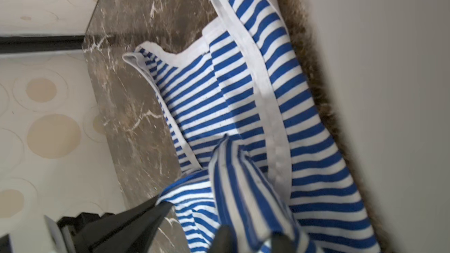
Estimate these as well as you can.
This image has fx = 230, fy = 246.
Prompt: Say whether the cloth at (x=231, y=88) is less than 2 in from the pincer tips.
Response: No.

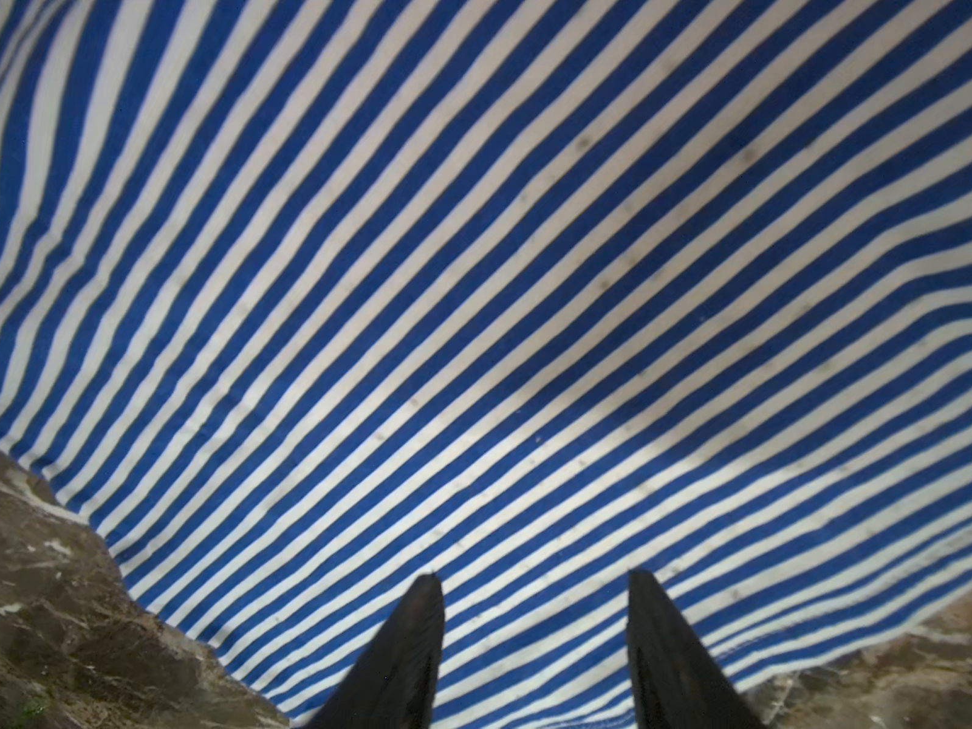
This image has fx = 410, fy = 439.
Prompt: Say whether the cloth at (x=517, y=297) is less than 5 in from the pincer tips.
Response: Yes.

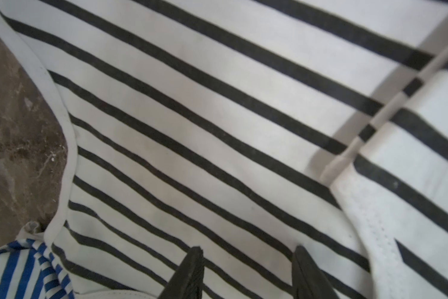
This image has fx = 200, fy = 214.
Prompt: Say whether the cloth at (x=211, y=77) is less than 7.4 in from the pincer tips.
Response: Yes.

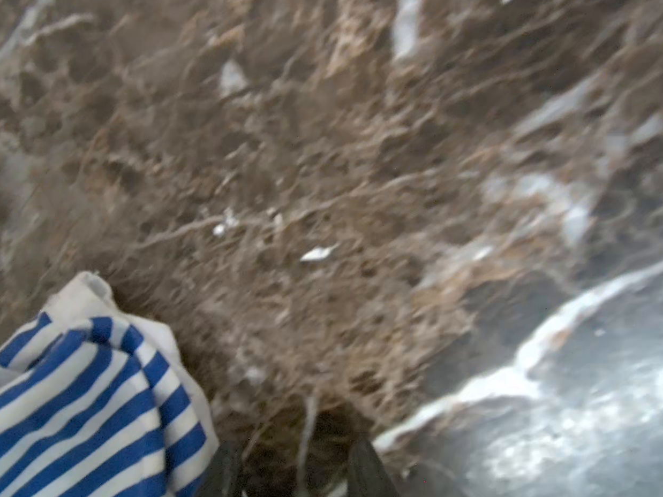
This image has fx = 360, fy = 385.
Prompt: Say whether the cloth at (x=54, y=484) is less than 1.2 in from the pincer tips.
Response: No.

